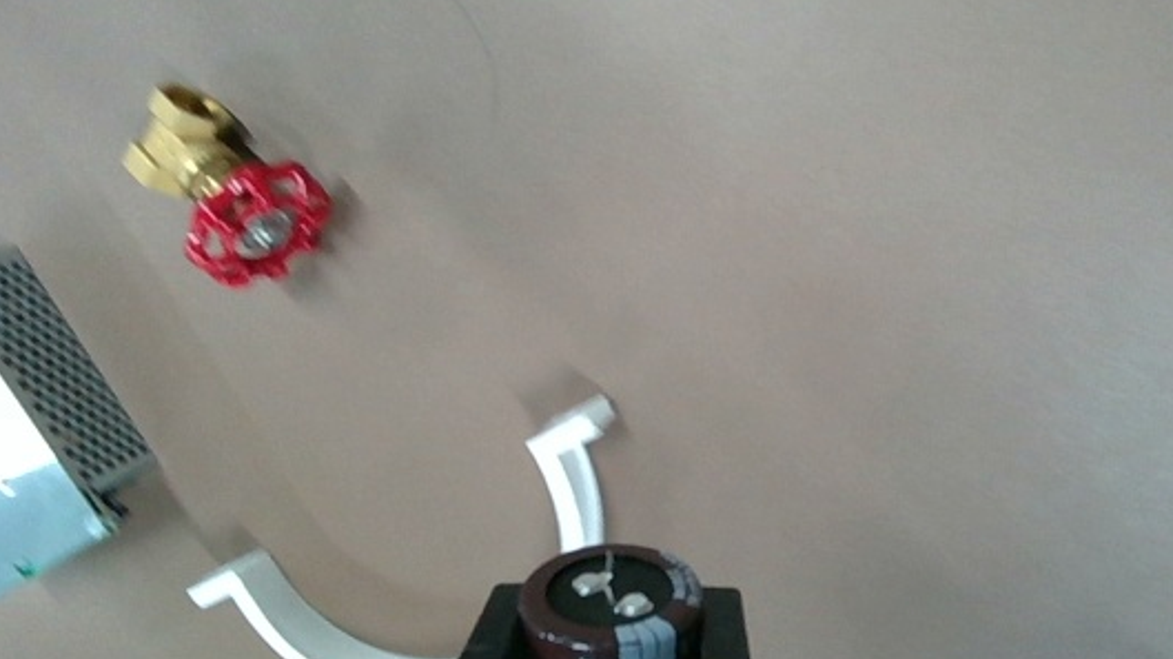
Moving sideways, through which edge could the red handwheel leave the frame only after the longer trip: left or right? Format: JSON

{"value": "right"}

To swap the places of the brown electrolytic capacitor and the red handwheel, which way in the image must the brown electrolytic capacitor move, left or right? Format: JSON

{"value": "left"}

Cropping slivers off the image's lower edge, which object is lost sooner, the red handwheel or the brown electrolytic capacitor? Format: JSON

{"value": "the brown electrolytic capacitor"}

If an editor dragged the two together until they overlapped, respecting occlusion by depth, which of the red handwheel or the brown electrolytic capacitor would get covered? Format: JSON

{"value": "the red handwheel"}

